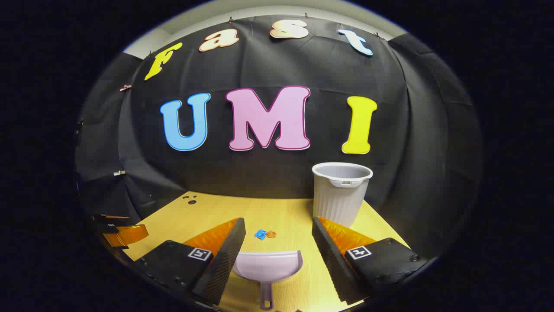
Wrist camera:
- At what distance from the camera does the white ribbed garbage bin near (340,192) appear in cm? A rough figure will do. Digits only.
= 39
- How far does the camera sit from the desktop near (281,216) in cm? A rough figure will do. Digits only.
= 57
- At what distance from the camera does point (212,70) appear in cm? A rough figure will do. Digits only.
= 51
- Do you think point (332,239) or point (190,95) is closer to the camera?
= point (332,239)
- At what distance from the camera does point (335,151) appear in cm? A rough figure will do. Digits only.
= 63
